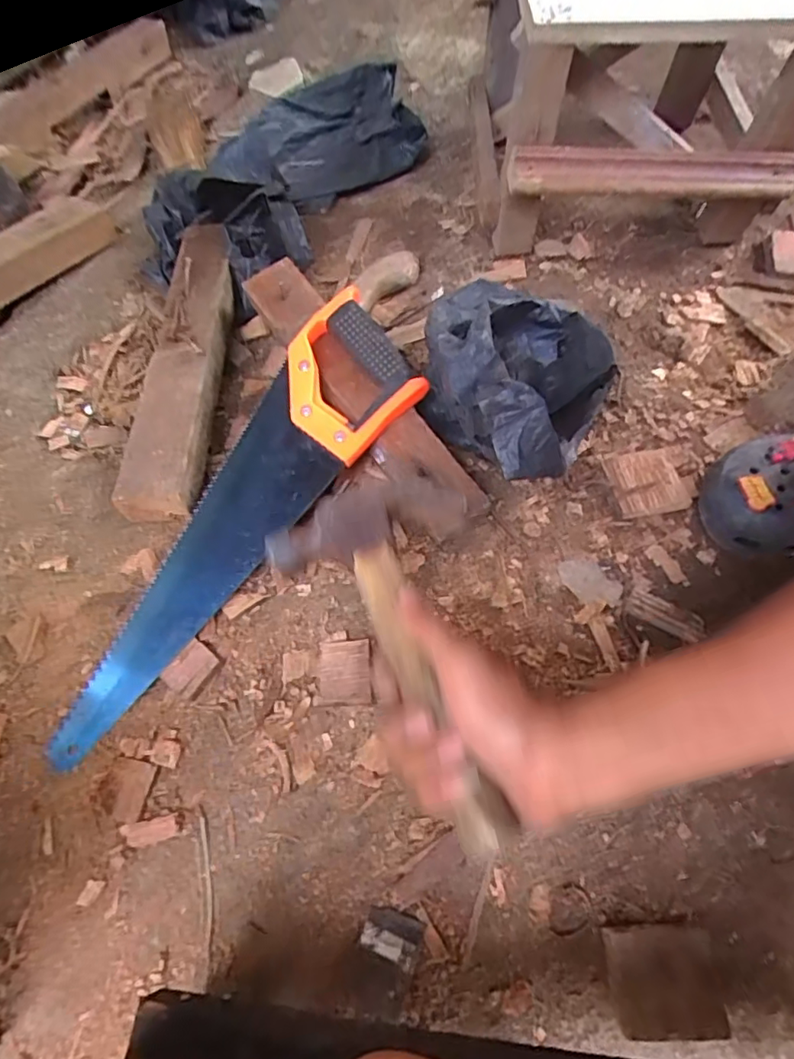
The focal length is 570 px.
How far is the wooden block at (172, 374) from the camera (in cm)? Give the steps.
Edges: (221, 227), (144, 523)
True size ~ 30.1 cm
Apparent size = sqrt((221 - 144)**2 + (523 - 227)**2) = 306 px
Depth = focal length * true size / apparent size = 570 * 30.1 / 306 = 56.1 cm
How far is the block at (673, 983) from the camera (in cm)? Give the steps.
Edges: (608, 983), (718, 983)
True size ~ 6.4 cm
Apparent size = 718 - 608 = 110 px
Depth = focal length * true size / apparent size = 570 * 6.4 / 110 = 33.2 cm
